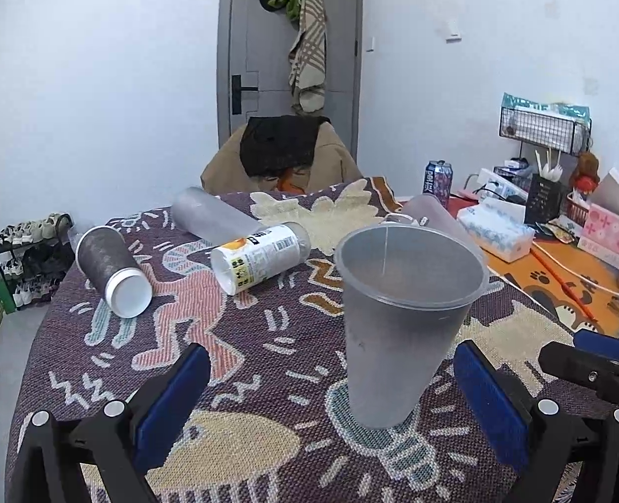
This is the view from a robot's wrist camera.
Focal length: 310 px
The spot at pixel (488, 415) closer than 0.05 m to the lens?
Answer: no
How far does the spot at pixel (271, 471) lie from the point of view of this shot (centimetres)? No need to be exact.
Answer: Close to 18 cm.
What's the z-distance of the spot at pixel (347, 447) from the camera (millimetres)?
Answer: About 202 mm.
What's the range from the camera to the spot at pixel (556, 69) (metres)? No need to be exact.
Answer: It's roughly 0.59 m from the lens.
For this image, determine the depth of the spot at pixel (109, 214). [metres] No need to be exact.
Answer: It's about 1.59 m away.
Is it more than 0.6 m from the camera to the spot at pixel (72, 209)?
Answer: yes
